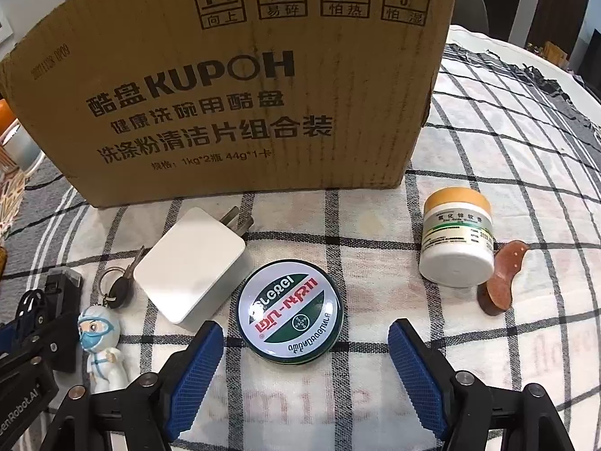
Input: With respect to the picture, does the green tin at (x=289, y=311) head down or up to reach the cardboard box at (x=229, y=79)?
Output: up
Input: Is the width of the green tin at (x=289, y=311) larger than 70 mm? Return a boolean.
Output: false
